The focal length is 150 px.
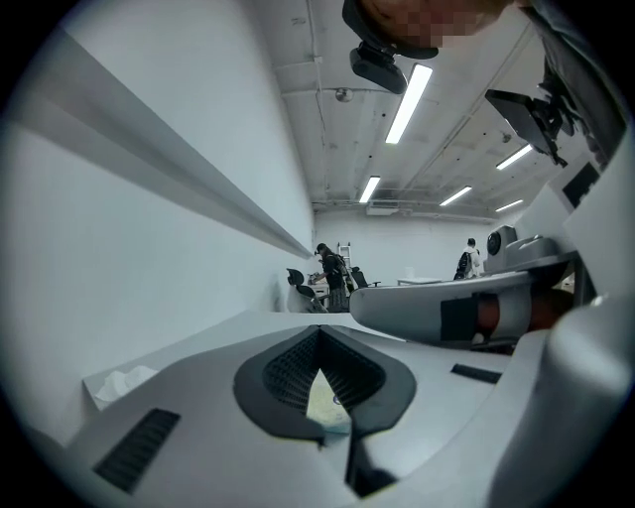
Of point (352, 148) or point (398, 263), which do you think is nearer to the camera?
point (352, 148)

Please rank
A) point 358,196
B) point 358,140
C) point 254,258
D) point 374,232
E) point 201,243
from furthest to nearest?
point 374,232
point 358,196
point 358,140
point 254,258
point 201,243

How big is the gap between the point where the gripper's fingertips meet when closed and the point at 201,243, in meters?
0.806

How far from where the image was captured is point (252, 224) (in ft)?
3.920

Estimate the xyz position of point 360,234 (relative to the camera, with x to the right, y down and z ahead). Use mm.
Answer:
(1524, -713, 5224)

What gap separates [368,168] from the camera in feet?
10.592

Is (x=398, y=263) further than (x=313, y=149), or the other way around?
(x=398, y=263)

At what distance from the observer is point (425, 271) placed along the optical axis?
15.802 ft

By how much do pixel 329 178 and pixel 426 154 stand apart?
2.400 m

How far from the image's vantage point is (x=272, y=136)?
116.3 centimetres

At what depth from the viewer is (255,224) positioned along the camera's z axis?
1.239 m

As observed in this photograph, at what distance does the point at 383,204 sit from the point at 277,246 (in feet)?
13.456

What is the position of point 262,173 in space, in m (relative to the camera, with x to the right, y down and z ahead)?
(-0.424, -0.620, 1.017)

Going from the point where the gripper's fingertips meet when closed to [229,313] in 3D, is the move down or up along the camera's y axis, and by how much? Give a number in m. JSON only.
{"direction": "down", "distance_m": 0.318}

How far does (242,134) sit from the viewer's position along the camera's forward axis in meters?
0.690

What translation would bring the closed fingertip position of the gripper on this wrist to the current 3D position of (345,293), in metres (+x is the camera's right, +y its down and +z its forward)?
(0.498, 0.660, 2.559)

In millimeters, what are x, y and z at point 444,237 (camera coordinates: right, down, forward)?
(4936, -663, 4837)

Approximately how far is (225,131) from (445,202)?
5681 millimetres

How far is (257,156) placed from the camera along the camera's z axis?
0.912m

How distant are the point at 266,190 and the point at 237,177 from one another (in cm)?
41.9

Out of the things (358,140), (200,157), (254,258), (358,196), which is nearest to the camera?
(200,157)

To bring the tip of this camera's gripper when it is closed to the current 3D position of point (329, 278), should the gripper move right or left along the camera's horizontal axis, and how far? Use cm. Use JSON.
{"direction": "right", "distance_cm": 20.5}

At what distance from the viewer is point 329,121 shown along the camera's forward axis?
195.7 centimetres

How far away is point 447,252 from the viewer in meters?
4.761

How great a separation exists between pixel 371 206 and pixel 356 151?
7.136 feet

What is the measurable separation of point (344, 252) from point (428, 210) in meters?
3.522

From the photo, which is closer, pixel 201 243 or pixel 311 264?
pixel 201 243
